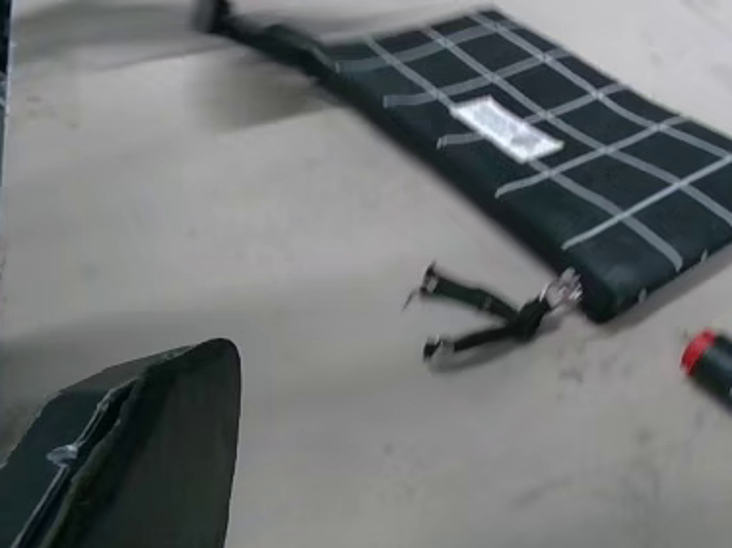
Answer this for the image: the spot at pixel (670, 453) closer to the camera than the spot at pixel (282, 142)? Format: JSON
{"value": true}
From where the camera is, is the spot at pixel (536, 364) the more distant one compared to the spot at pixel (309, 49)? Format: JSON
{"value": false}
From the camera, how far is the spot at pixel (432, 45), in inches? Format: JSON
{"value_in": 15.2}
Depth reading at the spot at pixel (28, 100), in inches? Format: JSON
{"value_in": 15.2}
